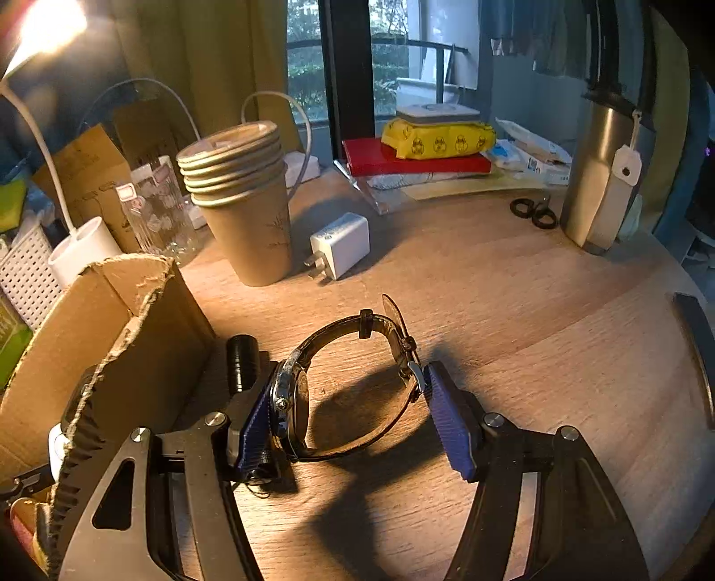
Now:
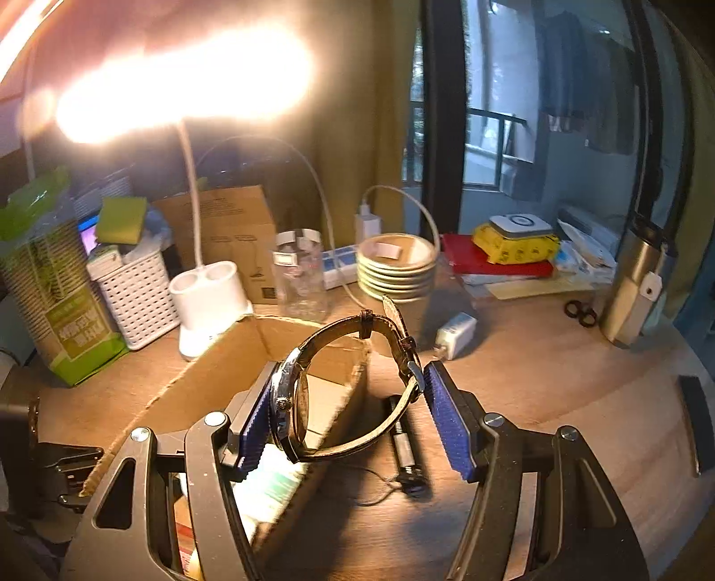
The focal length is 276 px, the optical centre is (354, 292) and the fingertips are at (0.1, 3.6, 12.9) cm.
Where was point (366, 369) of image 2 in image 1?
[175, 294]
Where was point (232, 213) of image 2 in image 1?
[90, 164]
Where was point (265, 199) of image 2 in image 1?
[111, 137]
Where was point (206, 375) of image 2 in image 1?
[55, 342]
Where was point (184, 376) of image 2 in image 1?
[34, 346]
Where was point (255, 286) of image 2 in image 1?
[129, 237]
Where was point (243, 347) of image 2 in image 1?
[92, 303]
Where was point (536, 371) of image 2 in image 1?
[474, 286]
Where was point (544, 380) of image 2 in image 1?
[487, 298]
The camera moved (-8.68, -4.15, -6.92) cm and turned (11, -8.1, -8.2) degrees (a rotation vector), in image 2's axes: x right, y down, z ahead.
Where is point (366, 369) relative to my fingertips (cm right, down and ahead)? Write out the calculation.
Match in image 1: (175, 294)
Lens distortion: too large to triangulate
Estimated depth: about 19.9 cm
Right of the camera: about 0.9 cm
Down from the camera: about 5.7 cm
From the fingertips = (right, down, depth) - fingertips = (0.9, 5.7, 19.9) - (0.1, 3.6, 12.9) = (0.8, 2.1, 7.0) cm
Is that point where the fingertips would close? no
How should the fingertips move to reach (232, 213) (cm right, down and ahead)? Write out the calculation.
Match in image 1: (90, 164)
Lens distortion: too large to triangulate
Estimated depth: about 29.0 cm
Right of the camera: about -14.2 cm
Down from the camera: about -9.1 cm
From the fingertips = (right, down, depth) - fingertips = (-14.2, -9.1, 29.0) - (0.1, 3.6, 12.9) = (-14.3, -12.7, 16.1) cm
Is that point where the fingertips would close? no
